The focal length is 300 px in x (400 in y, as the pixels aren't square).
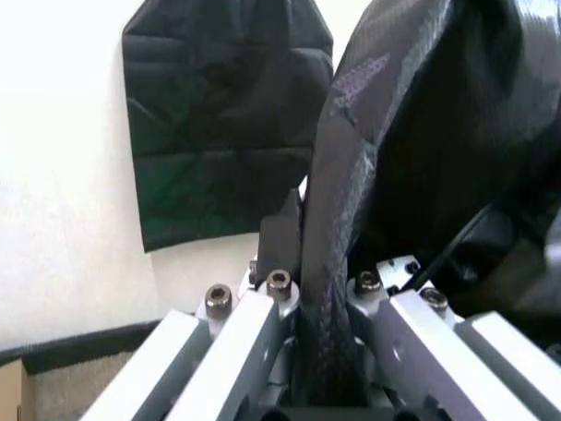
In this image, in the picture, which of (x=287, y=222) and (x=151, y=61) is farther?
(x=151, y=61)

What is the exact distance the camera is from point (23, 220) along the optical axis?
432 millimetres

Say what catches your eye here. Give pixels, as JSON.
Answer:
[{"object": "garbage bag", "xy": [418, 162]}]

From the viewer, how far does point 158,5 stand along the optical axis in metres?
0.37

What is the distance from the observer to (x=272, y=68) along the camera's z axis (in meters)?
0.44

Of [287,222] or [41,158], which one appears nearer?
[287,222]

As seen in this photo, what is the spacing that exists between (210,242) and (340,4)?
373 millimetres

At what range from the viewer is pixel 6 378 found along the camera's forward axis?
47.2 cm

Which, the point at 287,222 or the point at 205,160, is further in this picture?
the point at 205,160

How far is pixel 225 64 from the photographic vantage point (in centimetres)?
41.7

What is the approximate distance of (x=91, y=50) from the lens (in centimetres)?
38.0

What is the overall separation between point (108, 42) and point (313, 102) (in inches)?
11.61

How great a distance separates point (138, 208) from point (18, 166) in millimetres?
158

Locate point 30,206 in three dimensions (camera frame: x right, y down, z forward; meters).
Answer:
(-0.362, -0.005, 0.428)

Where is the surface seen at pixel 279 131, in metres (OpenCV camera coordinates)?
(-0.002, -0.094, 0.478)

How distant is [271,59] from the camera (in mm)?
435

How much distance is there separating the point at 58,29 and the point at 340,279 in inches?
17.26

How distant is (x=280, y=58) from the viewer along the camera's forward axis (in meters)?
0.44
